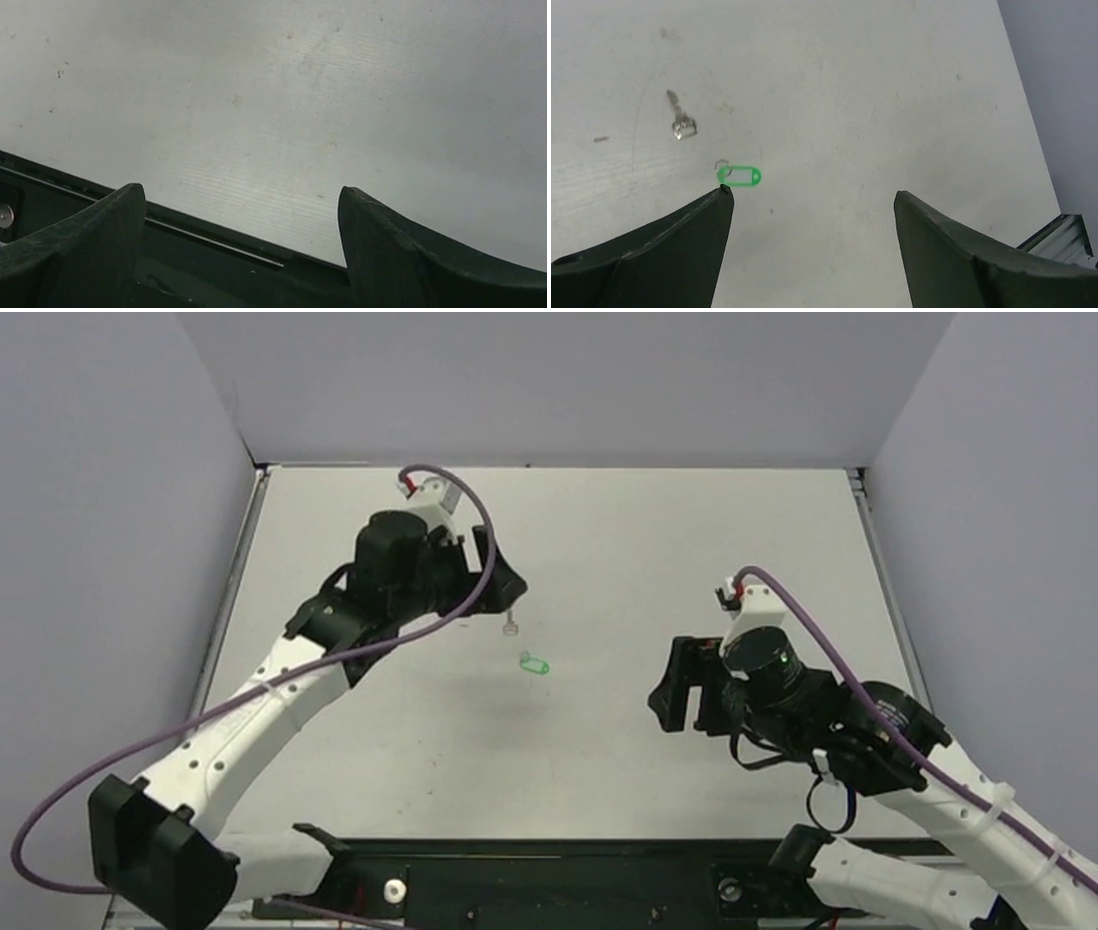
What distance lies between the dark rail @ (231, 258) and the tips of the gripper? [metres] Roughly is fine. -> 0.28 m.
